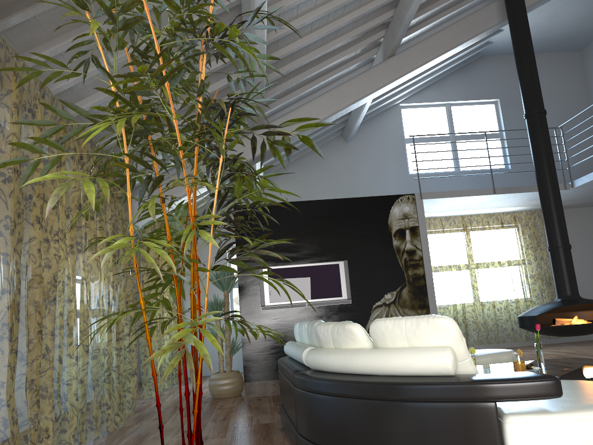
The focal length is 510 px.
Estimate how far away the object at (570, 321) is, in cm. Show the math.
Edges: (554, 322), (588, 322)
Real span ≈ 37.8 cm
Span in pixels = 588 − 554 = 34 px
Depth = focal length × real span ÷ span in pixels = 510 × 37.8 ÷ 34 = 567.0 cm
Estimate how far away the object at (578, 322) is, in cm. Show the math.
Edges: (557, 322), (591, 322)
Real span ≈ 38.5 cm
Span in pixels = 591 − 557 = 34 px
Depth = focal length × real span ÷ span in pixels = 510 × 38.5 ÷ 34 = 577.5 cm
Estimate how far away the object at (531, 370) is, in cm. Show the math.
Edges: (514, 369), (540, 371)
Real span ≈ 18.1 cm
Span in pixels = √((540 − 514)² + (371 − 369)²) = 26 px
Depth = focal length × real span ÷ span in pixels = 510 × 18.1 ÷ 26 = 355.0 cm
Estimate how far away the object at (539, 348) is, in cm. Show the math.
Edges: (536, 323), (540, 368)
Real span ≈ 34.2 cm
Span in pixels = √((540 − 536)² + (368 − 323)²) = 45 px
Depth = focal length × real span ÷ span in pixels = 510 × 34.2 ÷ 45 = 387.6 cm
